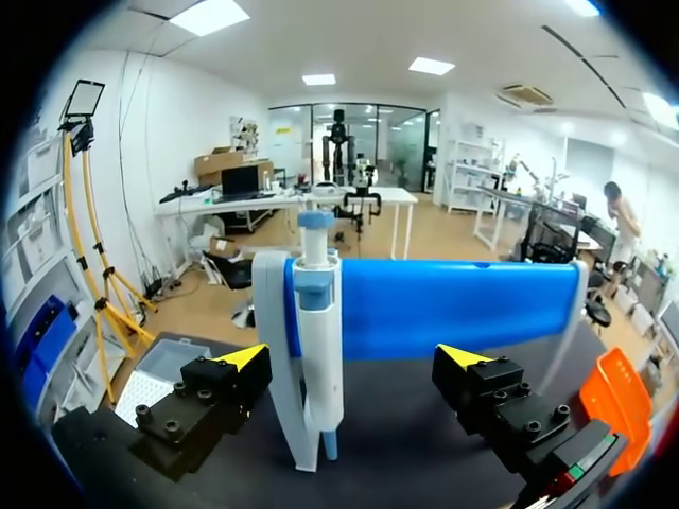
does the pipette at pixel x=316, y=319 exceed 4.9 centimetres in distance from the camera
yes

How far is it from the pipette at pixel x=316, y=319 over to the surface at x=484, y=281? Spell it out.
eleven centimetres

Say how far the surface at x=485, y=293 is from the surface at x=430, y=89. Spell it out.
five hundred eleven centimetres

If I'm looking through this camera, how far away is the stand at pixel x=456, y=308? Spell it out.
fourteen centimetres

